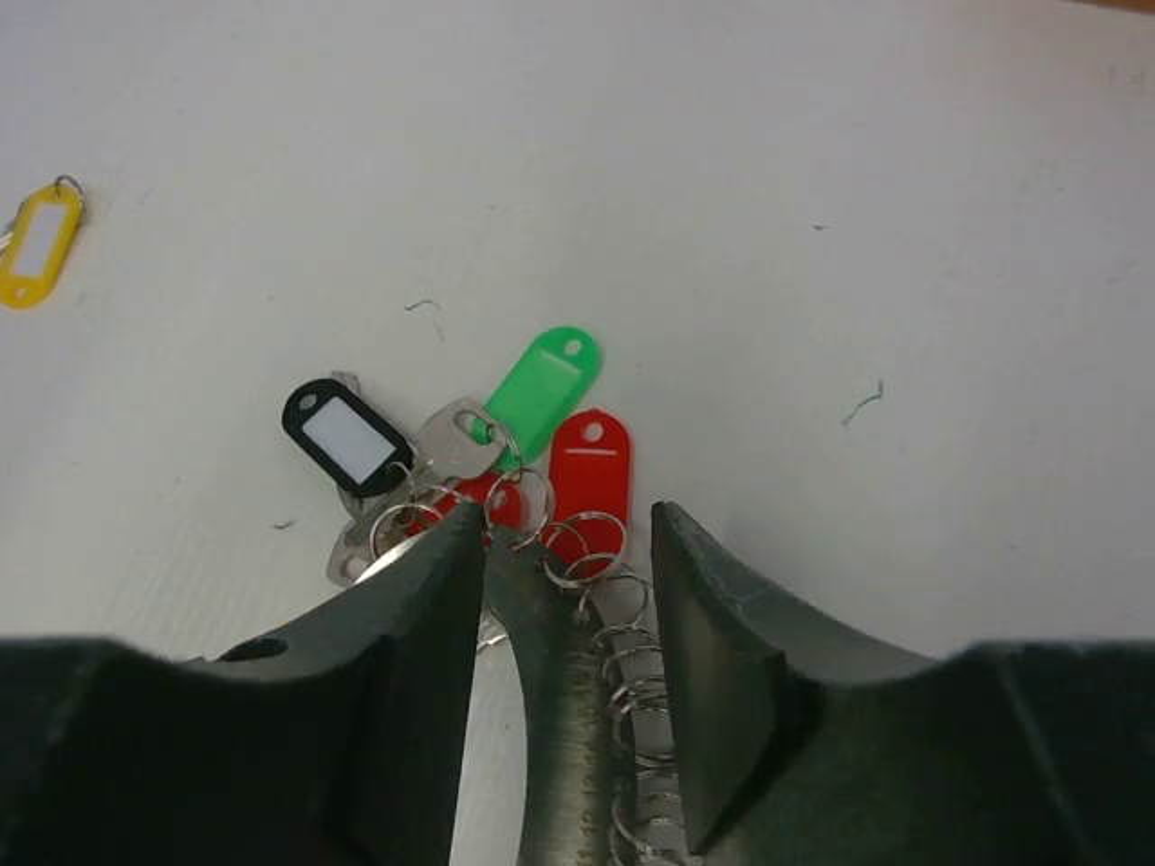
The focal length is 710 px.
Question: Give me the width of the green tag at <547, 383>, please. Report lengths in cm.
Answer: Approx. 2.2cm.

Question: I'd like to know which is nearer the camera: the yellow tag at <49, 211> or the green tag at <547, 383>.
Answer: The green tag.

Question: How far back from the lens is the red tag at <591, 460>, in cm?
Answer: Approx. 19.4cm.

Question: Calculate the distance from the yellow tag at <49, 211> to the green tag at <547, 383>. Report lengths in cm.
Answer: Approx. 20.2cm.

